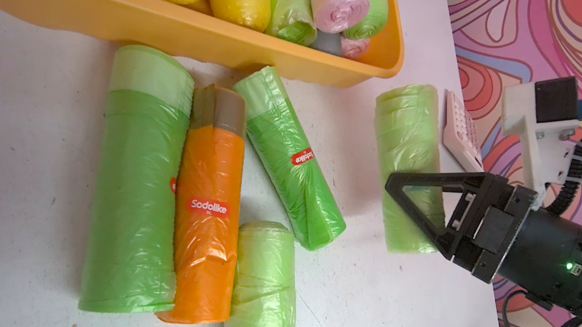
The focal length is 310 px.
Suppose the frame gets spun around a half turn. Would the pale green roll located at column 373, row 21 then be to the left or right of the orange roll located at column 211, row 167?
left
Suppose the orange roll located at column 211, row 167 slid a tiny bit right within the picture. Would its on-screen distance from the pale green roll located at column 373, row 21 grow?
no
